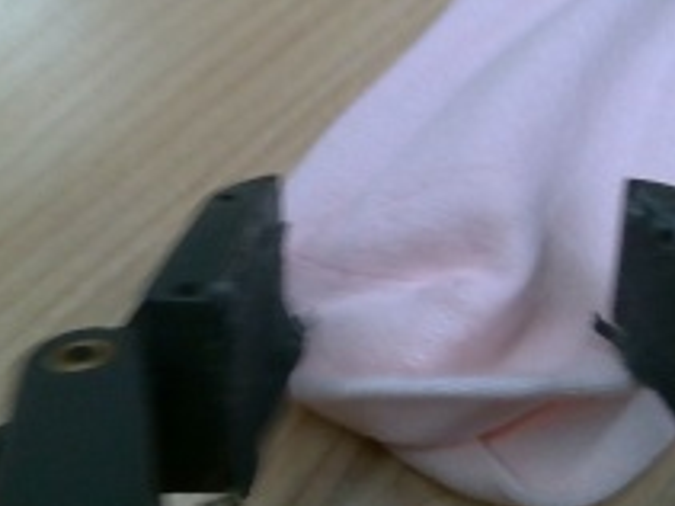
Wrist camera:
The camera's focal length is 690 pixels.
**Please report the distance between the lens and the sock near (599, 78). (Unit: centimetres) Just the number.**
11.9

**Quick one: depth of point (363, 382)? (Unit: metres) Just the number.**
0.088

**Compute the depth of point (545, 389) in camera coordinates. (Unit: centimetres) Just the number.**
8.6

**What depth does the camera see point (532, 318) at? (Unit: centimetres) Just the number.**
9.6

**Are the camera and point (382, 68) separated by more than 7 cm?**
Yes

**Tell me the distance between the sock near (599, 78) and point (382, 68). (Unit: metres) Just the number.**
0.043

